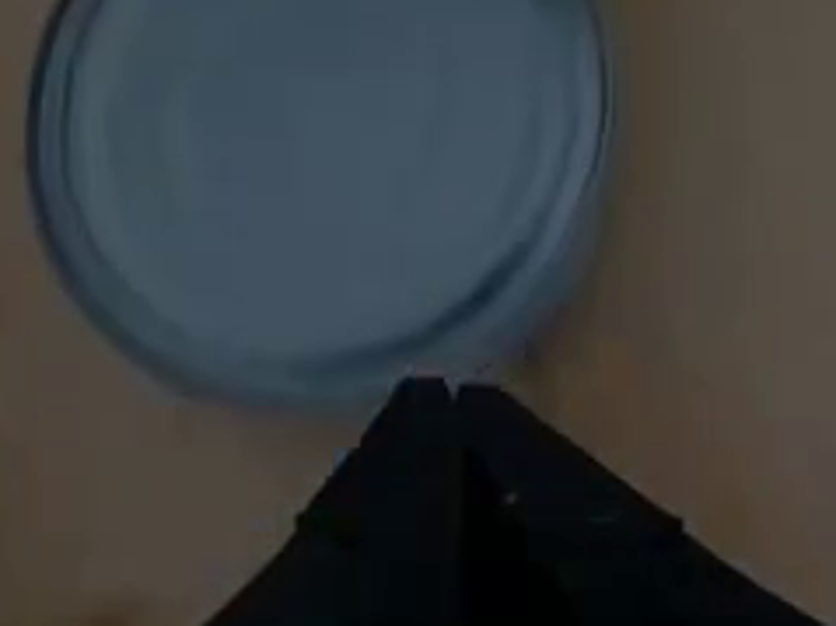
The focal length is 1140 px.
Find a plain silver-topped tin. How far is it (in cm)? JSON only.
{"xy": [320, 110], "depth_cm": 15.8}
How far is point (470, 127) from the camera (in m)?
0.153
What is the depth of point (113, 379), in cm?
19.6
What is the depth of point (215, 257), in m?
0.159
